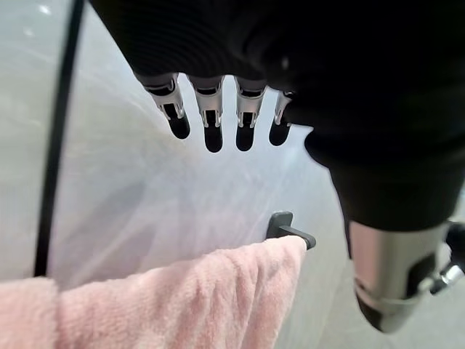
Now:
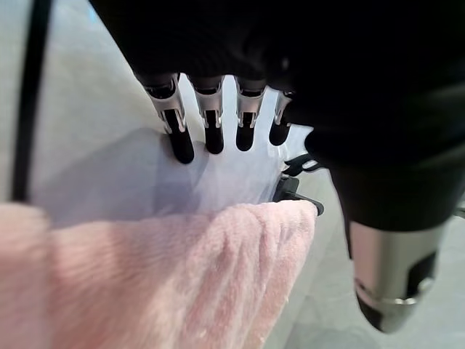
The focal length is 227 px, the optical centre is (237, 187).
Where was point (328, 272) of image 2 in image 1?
[347, 299]
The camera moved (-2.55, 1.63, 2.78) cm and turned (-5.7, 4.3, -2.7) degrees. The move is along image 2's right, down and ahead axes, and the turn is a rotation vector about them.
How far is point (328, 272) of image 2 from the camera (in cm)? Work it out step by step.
Match in image 1: (347, 299)
Lens distortion: small
With the camera's turn undone = (347, 299) rotated by (5.7, -4.3, 2.7) degrees = (318, 273)
Shift in x = 318 - 328 = -10 px
Pixels from centre = 318 - 237 = 81 px
Depth = (focal length · move right - pixels from centre · move ahead) / shift = (227 · (-2.55) - 81 · 2.78) / (-10) = (-578.85 - 225.18) / (-10) = -804.03 / (-10) = 80.4 cm
